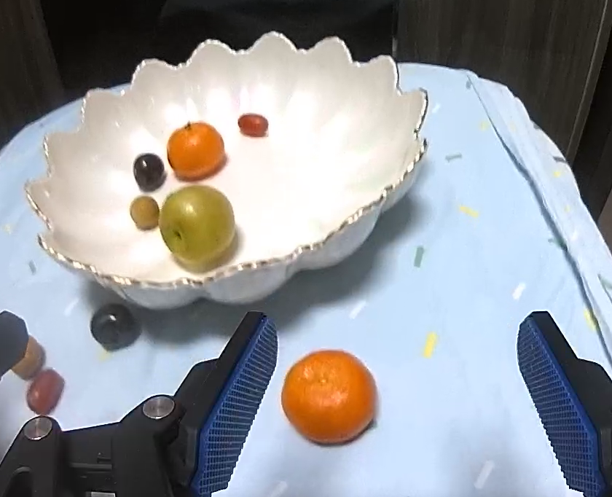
The z-distance from the camera to the surface at x=422, y=461 is 18.8 cm.
The z-distance from the camera to the surface at x=224, y=420 is 8.7 cm.
The z-distance from the camera to the surface at x=596, y=351 is 20.3 cm.
The z-distance from the camera to the surface at x=464, y=381 is 21.2 cm.
The z-distance from the camera to the surface at x=520, y=36 is 53.7 cm.
